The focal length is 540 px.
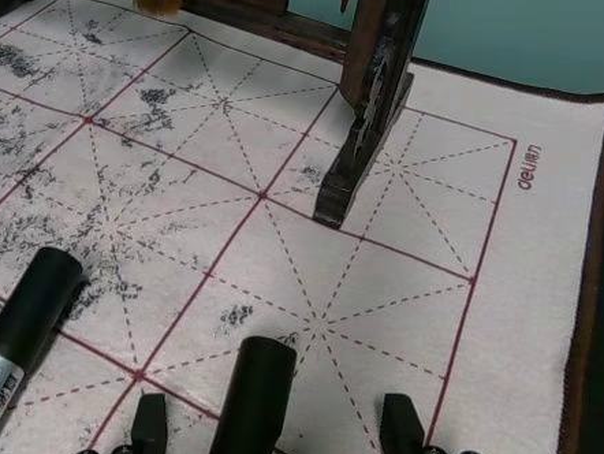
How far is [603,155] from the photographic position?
0.28m

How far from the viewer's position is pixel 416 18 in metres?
0.21

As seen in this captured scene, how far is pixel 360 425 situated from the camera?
0.18 metres

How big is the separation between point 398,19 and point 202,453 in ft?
0.54

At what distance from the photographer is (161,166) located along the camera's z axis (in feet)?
0.83

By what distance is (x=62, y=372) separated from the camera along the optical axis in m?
0.18

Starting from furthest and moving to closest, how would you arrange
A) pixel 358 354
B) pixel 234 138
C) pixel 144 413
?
pixel 234 138
pixel 358 354
pixel 144 413

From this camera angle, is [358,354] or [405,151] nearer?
[358,354]

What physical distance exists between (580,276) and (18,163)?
25.4 cm

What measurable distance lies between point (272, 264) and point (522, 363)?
0.10 meters

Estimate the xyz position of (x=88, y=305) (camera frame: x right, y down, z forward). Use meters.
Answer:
(-0.083, 0.031, 0.201)

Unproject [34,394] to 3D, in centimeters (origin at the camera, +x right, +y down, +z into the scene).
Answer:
(-9.3, 5.8, 17.7)

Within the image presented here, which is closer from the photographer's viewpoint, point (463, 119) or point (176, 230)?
point (176, 230)

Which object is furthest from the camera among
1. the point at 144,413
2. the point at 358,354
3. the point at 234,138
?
the point at 234,138

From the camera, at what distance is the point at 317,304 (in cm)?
21.4

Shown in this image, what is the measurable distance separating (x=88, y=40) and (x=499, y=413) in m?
0.29

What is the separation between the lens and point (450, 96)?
0.31 m

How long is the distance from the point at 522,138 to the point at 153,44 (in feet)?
0.69

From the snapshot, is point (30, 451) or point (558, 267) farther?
point (558, 267)

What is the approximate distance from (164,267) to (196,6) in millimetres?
121

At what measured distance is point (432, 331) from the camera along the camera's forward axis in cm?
21.1

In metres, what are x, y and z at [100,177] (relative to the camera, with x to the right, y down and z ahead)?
(-0.094, -0.023, 0.242)

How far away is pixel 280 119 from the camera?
0.28 metres
